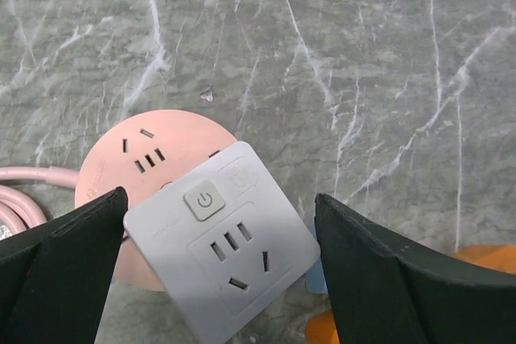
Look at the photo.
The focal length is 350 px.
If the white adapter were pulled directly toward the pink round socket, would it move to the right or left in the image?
Left

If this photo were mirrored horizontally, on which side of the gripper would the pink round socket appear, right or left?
Right

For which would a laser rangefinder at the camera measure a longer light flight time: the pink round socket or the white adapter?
The pink round socket

